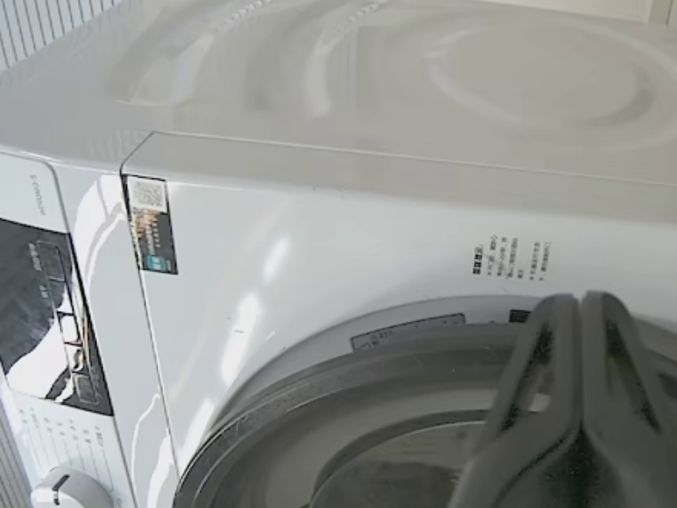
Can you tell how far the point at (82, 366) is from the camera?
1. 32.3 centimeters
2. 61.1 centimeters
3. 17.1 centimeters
2.
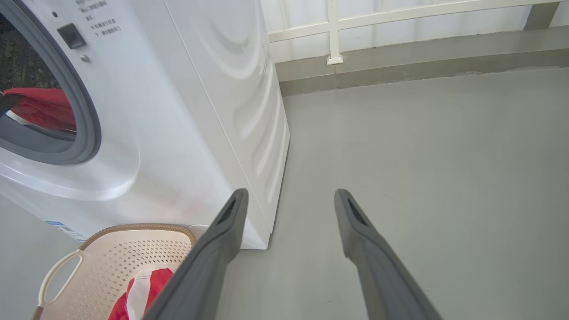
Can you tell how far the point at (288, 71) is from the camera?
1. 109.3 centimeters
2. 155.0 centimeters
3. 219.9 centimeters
1.
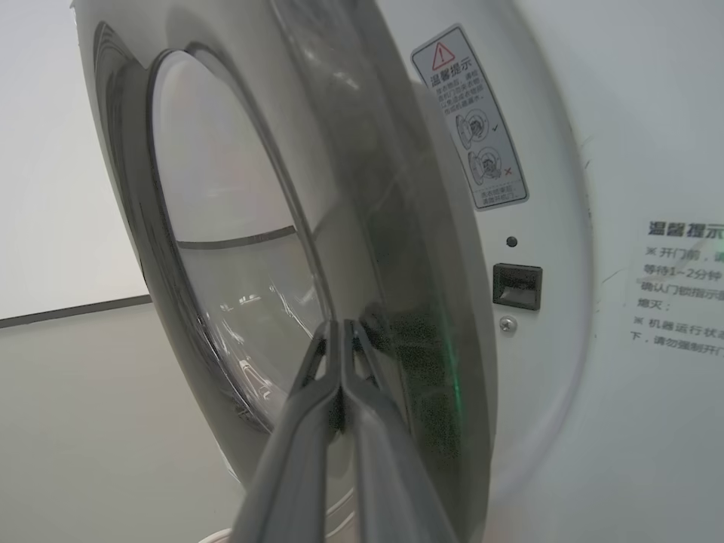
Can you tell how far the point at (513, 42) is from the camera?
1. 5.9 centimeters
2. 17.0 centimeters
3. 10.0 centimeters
2.
